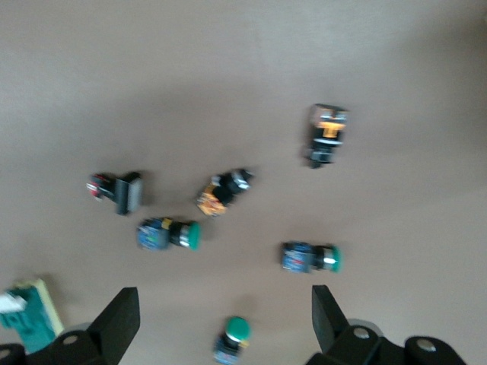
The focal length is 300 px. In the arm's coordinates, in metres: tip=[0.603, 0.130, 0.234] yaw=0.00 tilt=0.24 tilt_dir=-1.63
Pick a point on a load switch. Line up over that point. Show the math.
Load switch: pixel (29, 321)
Spot straight below the gripper: (237, 170)
Gap right in the image ≈ -0.302 m
Gap up in the image ≈ -0.216 m
Image right, in the arm's axes = (cos(yaw), sin(yaw)) = (cos(0.00), sin(0.00)) = (1.000, 0.000)
Image up, in the arm's axes = (-sin(yaw), cos(yaw)) = (0.000, 1.000)
Move = gap right · image right + gap up · image up = -0.302 · (1.000, 0.000) + (-0.216) · (0.000, 1.000) = (-0.302, -0.216) m
New position = tip + move = (0.603, 0.130) + (-0.302, -0.216) = (0.301, -0.086) m
Distance to move = √((-0.302)² + (-0.216)²) = 0.371 m
Lined up to begin with (within 0.02 m)? 0.371 ≥ 0.02, so no
